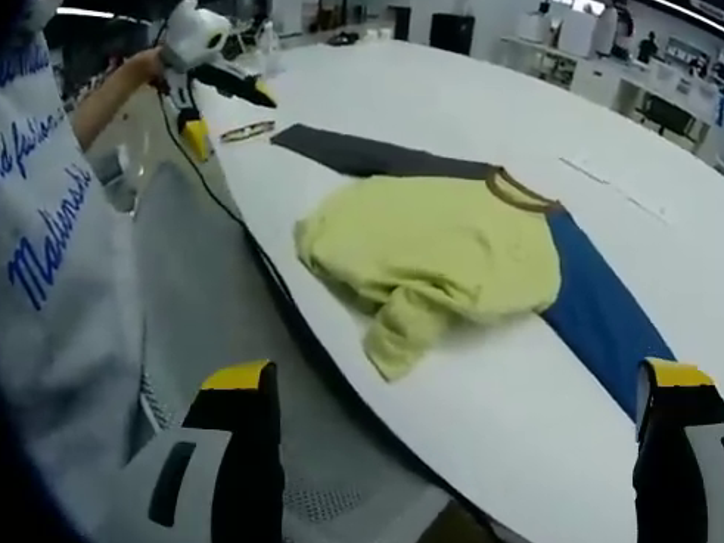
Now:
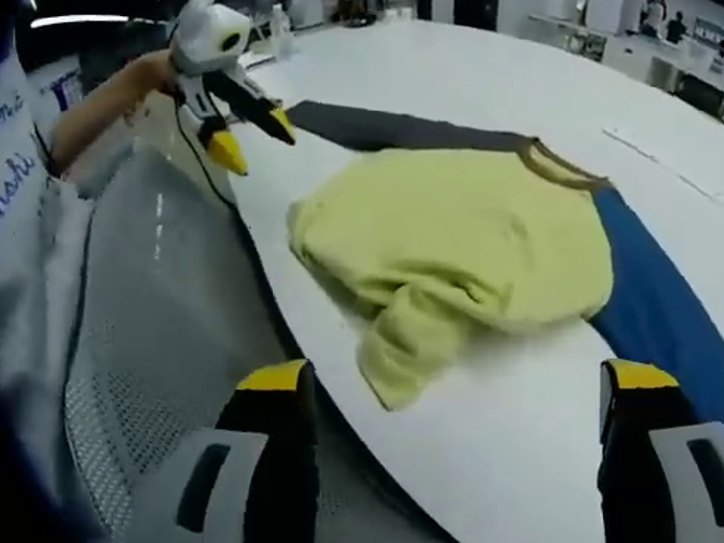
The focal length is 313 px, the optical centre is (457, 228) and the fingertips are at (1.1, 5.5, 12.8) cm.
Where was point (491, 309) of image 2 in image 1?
[465, 304]
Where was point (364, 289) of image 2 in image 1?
[366, 291]
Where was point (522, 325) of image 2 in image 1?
[488, 317]
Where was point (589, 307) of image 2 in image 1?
[539, 304]
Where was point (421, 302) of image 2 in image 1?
[414, 300]
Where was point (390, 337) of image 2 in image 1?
[390, 326]
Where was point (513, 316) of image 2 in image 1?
[481, 309]
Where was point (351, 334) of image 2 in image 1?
[356, 325]
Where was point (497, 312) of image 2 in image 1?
[469, 306]
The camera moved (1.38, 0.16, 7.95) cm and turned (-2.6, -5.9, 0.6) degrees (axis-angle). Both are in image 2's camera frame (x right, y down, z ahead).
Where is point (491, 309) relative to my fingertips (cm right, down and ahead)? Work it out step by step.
Same point in image 1: (465, 304)
Lens distortion: small
Corrected for the turn = (465, 304) rotated by (2.6, 5.9, -0.6) degrees = (498, 289)
Parallax in y = 289 - 309 = -20 px
Pixels from centre = 289 - 228 = 61 px
Depth = (focal length × move down - pixels from centre × move ahead) / parallax = (313 × 0.16 - 61 × 7.95) / (-20) = (50.08 - 484.95) / (-20) = -434.87 / (-20) = 21.7 cm
Right of the camera ≈ 2.5 cm
Down from the camera ≈ 5.8 cm
From the fingertips = (right, down, depth) - fingertips = (2.5, 5.8, 21.7) - (1.1, 5.5, 12.8) = (1.4, 0.3, 8.9) cm
If I closed now, would that point be between the fingertips? no
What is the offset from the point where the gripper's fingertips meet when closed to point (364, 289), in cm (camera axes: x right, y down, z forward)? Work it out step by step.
Same point in image 1: (366, 291)
Lens distortion: small
Corrected for the turn = (366, 291) rotated by (2.6, 5.9, -0.6) degrees = (401, 276)
Parallax in x = 401 - 364 = 37 px
Pixels from centre = 401 - 457 = -56 px
Depth = (focal length × move right - pixels from centre × move ahead) / parallax = (313 × 1.38 - (-56) × 7.95) / 37 = (431.94 - (-445.2)) / 37 = 877.14 / 37 = 23.7 cm
Right of the camera ≈ -7.3 cm
Down from the camera ≈ 4.9 cm
From the fingertips = (right, down, depth) - fingertips = (-7.3, 4.9, 23.7) - (1.1, 5.5, 12.8) = (-8.4, -0.6, 10.9) cm
If I closed now, would that point be between the fingertips? no
